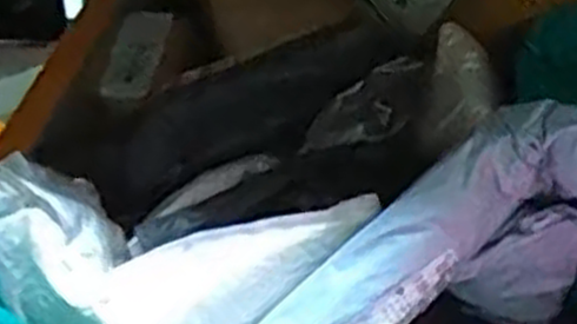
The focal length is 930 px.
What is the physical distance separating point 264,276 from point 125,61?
0.883 ft

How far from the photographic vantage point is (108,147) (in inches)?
27.39

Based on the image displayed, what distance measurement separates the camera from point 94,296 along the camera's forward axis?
22.12 inches

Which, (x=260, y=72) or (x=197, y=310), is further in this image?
(x=260, y=72)

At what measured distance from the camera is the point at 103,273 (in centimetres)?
57.1

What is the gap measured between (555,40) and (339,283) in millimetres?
204

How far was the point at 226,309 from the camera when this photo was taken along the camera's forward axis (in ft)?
1.879

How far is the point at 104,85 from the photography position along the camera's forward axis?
0.758 meters

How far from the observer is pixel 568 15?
1.872 ft

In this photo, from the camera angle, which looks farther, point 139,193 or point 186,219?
point 139,193

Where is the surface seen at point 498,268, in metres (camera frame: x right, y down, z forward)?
(0.144, 0.073, 0.632)

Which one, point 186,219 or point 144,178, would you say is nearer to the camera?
point 186,219

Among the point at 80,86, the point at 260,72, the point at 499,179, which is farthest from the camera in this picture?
the point at 80,86

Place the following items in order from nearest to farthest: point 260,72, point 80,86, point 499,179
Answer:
point 499,179 → point 260,72 → point 80,86

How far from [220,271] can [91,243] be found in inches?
3.06

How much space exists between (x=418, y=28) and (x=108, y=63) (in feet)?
0.814

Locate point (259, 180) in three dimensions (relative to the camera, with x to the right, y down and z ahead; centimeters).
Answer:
(-1.8, 1.2, 60.8)

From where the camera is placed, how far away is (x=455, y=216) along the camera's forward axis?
55.3 centimetres

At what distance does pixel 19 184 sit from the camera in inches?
22.28

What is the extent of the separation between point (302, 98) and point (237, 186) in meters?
0.086

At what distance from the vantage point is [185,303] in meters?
0.563

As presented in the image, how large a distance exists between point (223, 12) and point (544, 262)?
309 millimetres

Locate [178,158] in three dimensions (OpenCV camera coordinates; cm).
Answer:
(-7.5, -0.3, 66.0)
